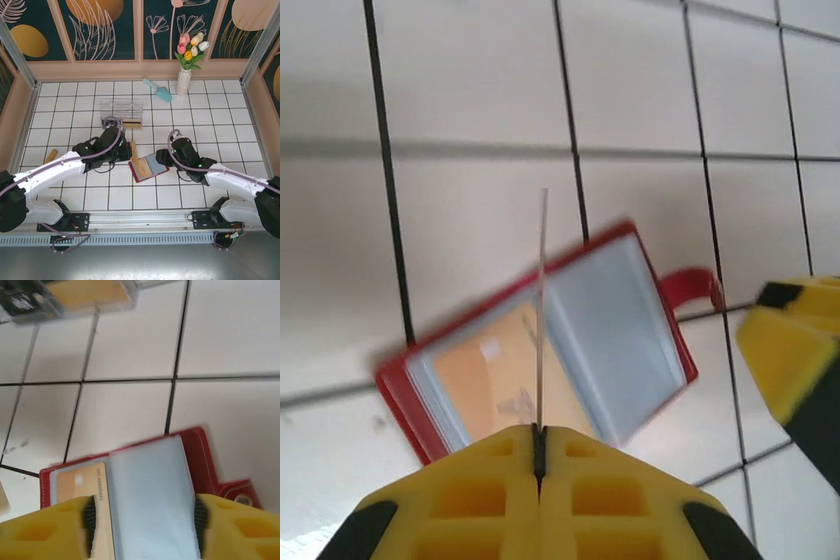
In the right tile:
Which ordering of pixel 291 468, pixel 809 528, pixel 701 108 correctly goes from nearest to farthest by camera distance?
pixel 291 468 < pixel 701 108 < pixel 809 528

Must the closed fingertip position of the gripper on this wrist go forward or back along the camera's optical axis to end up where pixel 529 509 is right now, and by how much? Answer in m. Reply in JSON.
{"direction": "back", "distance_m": 0.032}

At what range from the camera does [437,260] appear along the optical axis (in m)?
0.206

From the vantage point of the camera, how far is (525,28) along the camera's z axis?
238 mm

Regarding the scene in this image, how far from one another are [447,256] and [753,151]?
23.4 cm

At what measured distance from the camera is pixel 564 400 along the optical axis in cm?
22.3

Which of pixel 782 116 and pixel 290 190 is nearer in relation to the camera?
pixel 290 190

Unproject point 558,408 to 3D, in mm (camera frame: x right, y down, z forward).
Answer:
(-1, 62, 221)

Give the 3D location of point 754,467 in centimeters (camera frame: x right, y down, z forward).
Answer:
(12.7, 12.2, 30.6)

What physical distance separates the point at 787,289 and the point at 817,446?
8.0cm

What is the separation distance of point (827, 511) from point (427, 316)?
0.327 meters

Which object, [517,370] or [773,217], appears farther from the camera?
[773,217]

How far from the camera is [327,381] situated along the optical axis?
7.04 inches

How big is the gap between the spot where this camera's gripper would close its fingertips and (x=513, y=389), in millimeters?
118

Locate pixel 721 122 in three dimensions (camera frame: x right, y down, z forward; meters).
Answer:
(0.107, -0.105, 0.312)

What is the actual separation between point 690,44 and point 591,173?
0.125 metres

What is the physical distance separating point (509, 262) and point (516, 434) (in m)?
0.146

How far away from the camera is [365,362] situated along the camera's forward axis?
0.187 metres

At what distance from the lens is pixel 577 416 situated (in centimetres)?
22.8

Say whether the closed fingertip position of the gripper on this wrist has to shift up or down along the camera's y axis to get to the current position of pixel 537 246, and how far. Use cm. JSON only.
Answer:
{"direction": "up", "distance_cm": 5.1}

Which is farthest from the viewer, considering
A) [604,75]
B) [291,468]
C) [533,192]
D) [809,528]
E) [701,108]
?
[809,528]

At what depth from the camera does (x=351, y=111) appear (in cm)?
19.0

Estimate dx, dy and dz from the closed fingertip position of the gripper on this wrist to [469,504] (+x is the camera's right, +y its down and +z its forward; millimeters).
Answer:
(-10, 0, -23)

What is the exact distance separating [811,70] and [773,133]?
0.079m

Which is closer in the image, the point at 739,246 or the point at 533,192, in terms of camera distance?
the point at 533,192

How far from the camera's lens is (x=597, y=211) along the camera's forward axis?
0.834 feet

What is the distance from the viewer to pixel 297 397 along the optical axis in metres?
0.173
